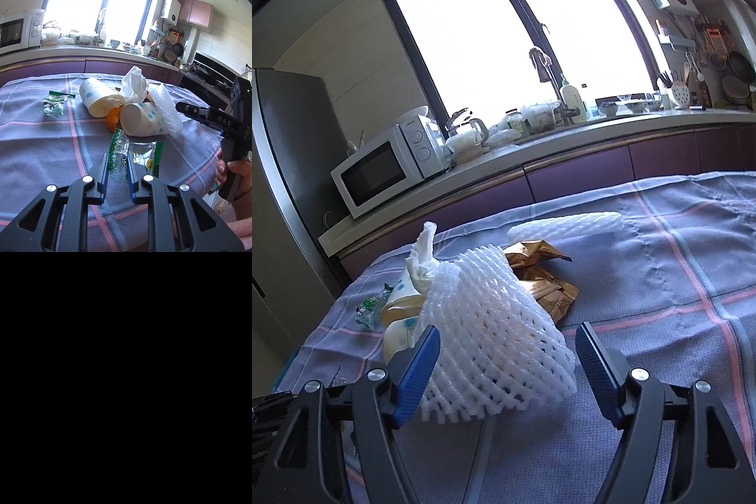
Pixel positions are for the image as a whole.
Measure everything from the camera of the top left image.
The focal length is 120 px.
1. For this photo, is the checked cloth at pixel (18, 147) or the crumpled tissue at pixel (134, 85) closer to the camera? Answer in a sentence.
For the checked cloth at pixel (18, 147) versus the crumpled tissue at pixel (134, 85), closer to the camera is the checked cloth.
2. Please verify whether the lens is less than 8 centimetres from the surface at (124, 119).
No
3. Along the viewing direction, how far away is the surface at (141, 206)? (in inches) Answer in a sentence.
Relative to the camera, the surface at (141, 206) sits at a depth of 4.4 inches.
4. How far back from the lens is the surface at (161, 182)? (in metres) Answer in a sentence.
The camera is separated from the surface at (161, 182) by 0.073 metres.
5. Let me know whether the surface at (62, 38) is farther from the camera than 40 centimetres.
Yes
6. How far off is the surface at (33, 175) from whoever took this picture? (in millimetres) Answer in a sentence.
Relative to the camera, the surface at (33, 175) sits at a depth of 99 millimetres.
